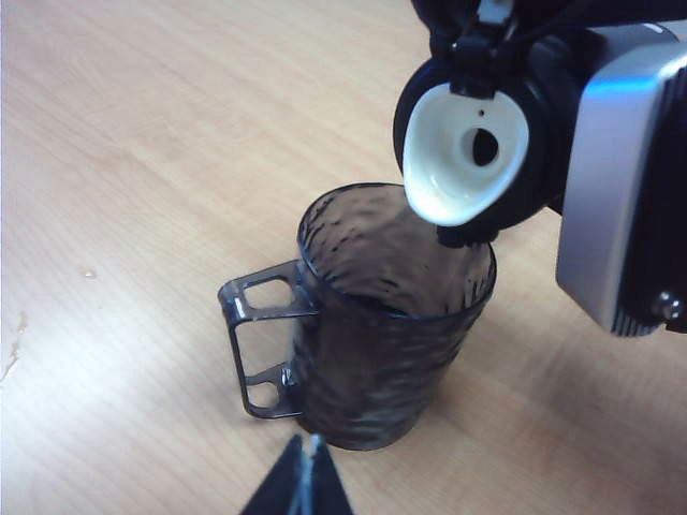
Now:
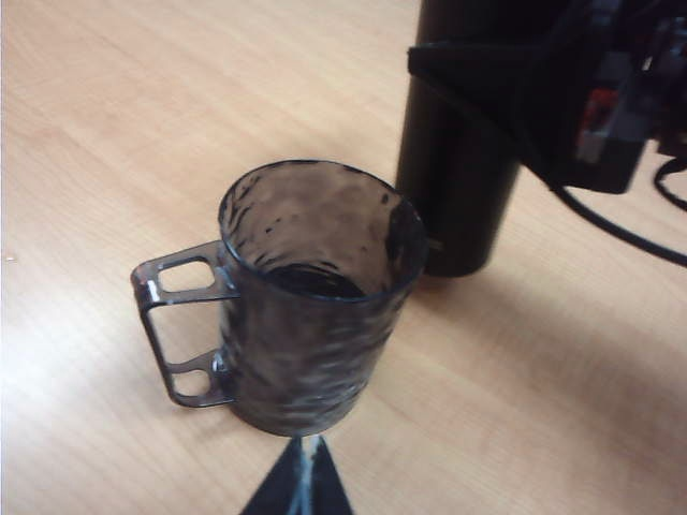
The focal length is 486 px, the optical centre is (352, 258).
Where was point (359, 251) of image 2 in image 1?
[420, 269]
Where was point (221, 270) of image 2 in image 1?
[301, 288]
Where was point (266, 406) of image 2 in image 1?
[335, 419]
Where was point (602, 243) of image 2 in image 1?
hidden
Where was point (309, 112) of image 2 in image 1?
[358, 131]
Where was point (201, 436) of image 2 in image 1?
[272, 446]
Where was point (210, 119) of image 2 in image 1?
[266, 141]
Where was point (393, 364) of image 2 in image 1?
[452, 380]
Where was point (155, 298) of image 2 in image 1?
[241, 315]
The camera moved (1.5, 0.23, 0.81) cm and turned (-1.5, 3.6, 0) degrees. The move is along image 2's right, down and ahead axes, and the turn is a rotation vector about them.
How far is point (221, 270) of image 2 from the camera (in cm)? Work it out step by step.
Match in image 1: (301, 288)
Lens distortion: small
With the camera's turn undone = (301, 288) rotated by (1.5, -3.6, 0) degrees = (270, 275)
Shift in x = 270 − 221 = 49 px
Pixels from centre = 270 − 352 = -82 px
Depth = (focal length × move right − pixels from centre × move ahead) / shift = (486 × 1.5 − (-82) × 0.81) / 49 = (729 − (-66.42)) / 49 = 795.42 / 49 = 16.2 cm
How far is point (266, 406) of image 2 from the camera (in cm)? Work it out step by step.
Match in image 1: (335, 419)
Lens distortion: small
With the camera's turn undone = (335, 419) rotated by (1.5, -3.6, 0) degrees = (305, 406)
Shift in x = 305 − 266 = 39 px
Pixels from centre = 305 − 352 = -47 px
Depth = (focal length × move right − pixels from centre × move ahead) / shift = (486 × 1.5 − (-47) × 0.81) / 39 = (729 − (-38.07)) / 39 = 767.07 / 39 = 19.7 cm
